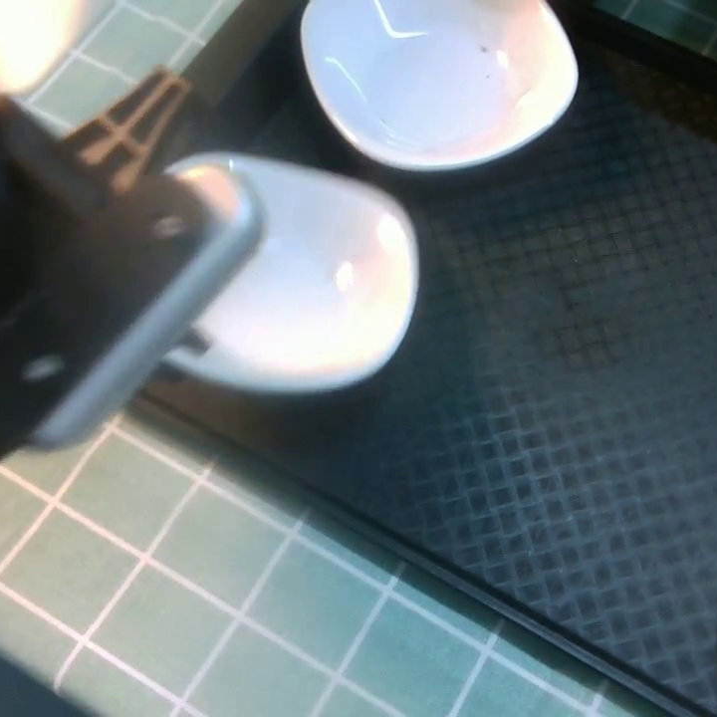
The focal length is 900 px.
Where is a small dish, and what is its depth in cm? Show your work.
Location: (445, 76)
Endpoints: (312, 85), (576, 85)
Span in the image = 576 - 312 = 264 px
Physical span ≈ 12.7 cm
Distance = focal length · physical span / span in the image = 900 · 12.7 / 264 = 43.3 cm
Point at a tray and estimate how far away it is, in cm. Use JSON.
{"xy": [710, 366], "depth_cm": 42.3}
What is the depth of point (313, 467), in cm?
39.5
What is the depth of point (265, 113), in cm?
45.9
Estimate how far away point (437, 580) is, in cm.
37.4
